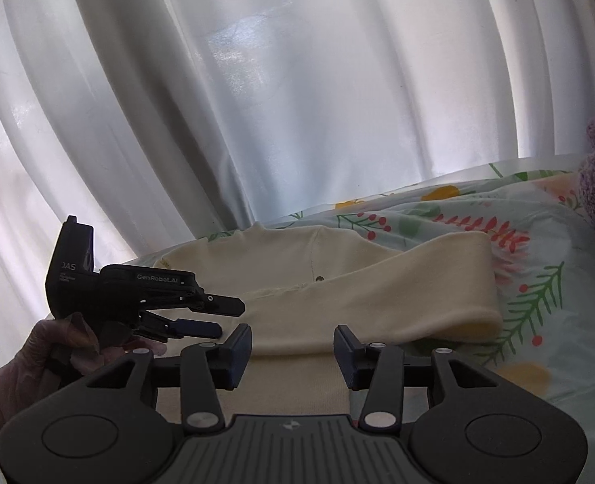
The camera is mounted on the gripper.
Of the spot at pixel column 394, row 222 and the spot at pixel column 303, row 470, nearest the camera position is the spot at pixel column 303, row 470.
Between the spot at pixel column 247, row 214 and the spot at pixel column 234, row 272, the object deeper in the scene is the spot at pixel column 247, row 214.
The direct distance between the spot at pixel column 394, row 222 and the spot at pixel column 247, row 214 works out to 30.1 cm.
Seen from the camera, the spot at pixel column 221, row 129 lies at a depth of 47.6 cm.
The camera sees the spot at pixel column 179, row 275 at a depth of 23.1 cm.
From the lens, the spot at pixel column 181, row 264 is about 46.9 cm away.
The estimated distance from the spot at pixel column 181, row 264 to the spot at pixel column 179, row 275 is 25.7 cm.
